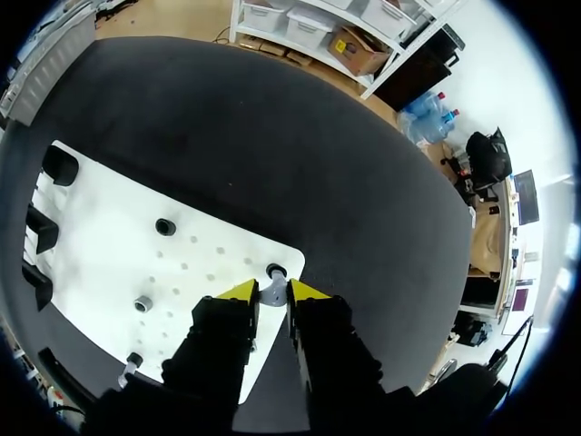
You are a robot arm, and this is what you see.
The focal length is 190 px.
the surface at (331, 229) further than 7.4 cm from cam Yes.
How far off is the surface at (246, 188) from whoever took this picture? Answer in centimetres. About 13.8 cm.
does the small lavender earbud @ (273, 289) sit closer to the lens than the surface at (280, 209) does Yes.
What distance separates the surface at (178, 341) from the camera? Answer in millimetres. About 102 mm.
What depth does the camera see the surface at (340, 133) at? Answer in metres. About 0.167 m.
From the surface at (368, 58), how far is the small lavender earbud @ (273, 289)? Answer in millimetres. About 1382 mm.
